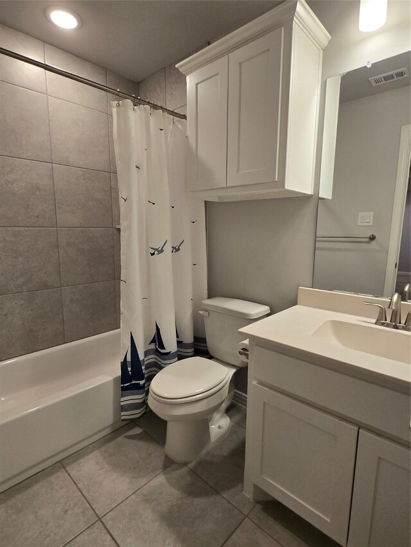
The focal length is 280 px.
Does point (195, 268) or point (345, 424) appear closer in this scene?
point (345, 424)

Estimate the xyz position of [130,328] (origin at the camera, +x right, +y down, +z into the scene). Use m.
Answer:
(-0.44, 0.32, 1.64)

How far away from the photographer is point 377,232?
4.23ft

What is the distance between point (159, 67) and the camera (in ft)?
6.98

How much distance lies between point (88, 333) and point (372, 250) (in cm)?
206

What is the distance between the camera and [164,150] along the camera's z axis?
67.8 inches

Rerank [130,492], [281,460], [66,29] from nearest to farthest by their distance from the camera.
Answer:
[281,460] < [130,492] < [66,29]

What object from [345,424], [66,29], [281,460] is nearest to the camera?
[345,424]

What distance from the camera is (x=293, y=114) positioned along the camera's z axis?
49.7 inches

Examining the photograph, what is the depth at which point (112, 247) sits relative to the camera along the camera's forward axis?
7.64 feet

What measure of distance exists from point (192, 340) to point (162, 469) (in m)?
0.78

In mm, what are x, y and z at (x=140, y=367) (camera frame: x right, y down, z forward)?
(-393, 571, 1691)

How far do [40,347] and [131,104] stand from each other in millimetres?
1733

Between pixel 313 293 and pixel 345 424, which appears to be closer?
pixel 345 424

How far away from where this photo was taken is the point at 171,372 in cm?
153

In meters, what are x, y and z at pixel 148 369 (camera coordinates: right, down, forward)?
(-0.38, 0.64, 1.87)

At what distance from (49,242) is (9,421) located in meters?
1.16

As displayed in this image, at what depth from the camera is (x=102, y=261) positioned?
228cm

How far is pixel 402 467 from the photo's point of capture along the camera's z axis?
812 mm

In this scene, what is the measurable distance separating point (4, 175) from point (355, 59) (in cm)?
206

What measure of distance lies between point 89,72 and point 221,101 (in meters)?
1.28

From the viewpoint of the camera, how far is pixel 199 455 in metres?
1.53

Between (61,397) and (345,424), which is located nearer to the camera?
(345,424)
